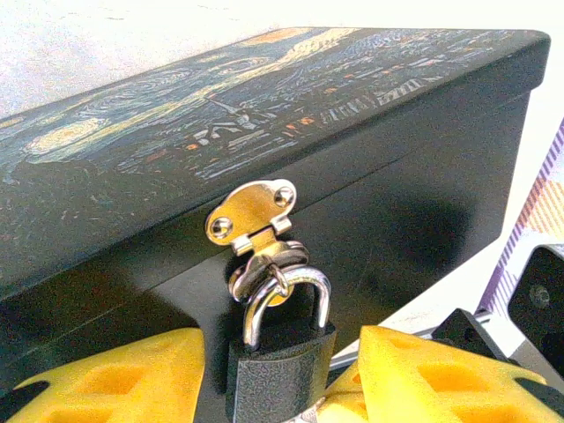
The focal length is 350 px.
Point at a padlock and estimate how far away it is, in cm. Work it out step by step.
Location: (282, 371)
Opposite edges: (233, 341), (332, 348)
Size in pixels = √((332 - 233)² + (348 - 341)²) = 99 px
Actual size ≈ 2.9 cm
Distance = focal length × actual size / size in pixels = 350 × 2.9 / 99 = 10.3 cm
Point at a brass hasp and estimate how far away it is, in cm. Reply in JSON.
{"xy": [251, 212], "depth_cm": 7.8}
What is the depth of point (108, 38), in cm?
20.0
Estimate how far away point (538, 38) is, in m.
0.11
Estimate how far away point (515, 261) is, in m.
0.62
